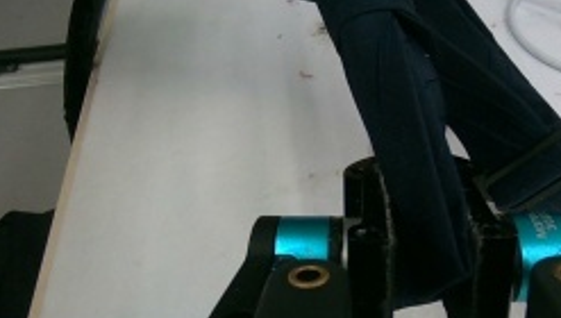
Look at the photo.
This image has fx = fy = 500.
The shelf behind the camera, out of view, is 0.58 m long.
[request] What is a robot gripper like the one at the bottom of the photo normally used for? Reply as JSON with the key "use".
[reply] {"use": "grasping and holding objects"}
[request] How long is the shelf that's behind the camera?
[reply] 0.58 m
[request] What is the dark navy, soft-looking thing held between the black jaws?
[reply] A piece of fabric
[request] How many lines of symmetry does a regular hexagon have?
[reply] A regular hexagon has six lines of symmetry.
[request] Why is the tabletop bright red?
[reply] The tabletop isn't red; it is white or pale grey.
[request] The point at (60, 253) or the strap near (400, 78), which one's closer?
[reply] strap near (400, 78)
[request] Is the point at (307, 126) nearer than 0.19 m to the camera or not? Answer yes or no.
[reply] No
